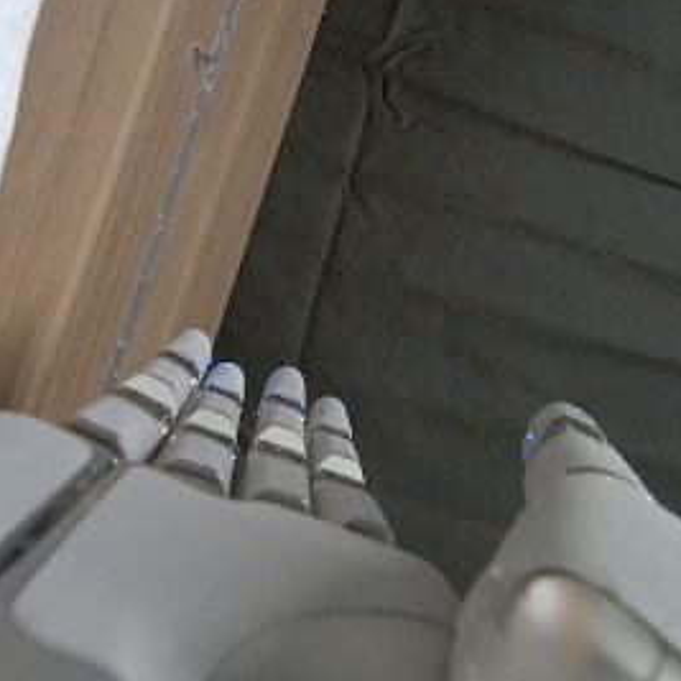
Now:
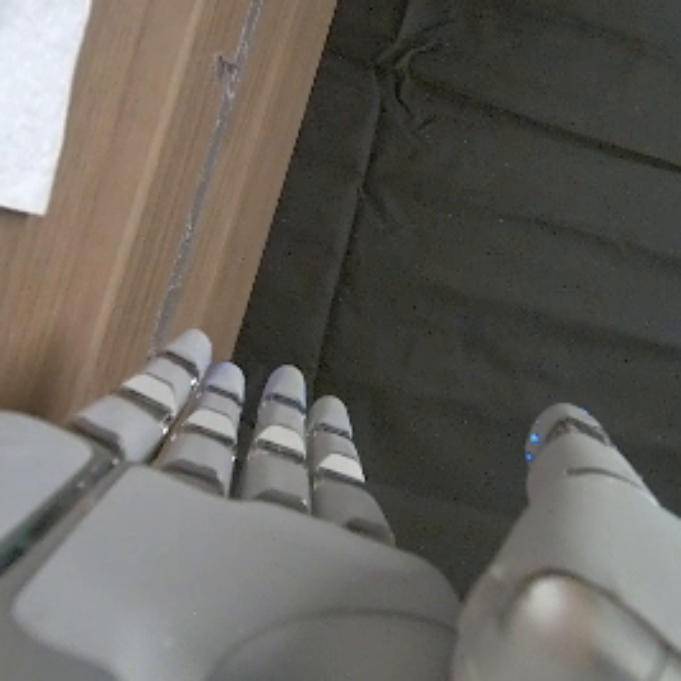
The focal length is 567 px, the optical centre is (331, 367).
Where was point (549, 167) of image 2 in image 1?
[534, 173]
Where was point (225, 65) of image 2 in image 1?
[202, 57]
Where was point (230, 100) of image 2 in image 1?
[208, 93]
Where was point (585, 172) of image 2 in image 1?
[570, 180]
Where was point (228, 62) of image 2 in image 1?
[205, 54]
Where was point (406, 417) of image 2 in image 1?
[386, 418]
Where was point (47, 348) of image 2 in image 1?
out of view
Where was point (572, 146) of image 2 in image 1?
[558, 154]
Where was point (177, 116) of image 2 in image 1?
[147, 105]
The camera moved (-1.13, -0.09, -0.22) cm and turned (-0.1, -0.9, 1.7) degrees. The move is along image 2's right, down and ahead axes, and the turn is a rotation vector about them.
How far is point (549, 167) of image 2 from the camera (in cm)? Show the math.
In image 1: (534, 173)
Lens distortion: small, but non-square pixels can throw off triangulation
Depth ≈ 59.4 cm
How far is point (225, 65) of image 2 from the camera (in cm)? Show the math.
In image 1: (202, 57)
Lens distortion: small, but non-square pixels can throw off triangulation
Depth ≈ 30.1 cm
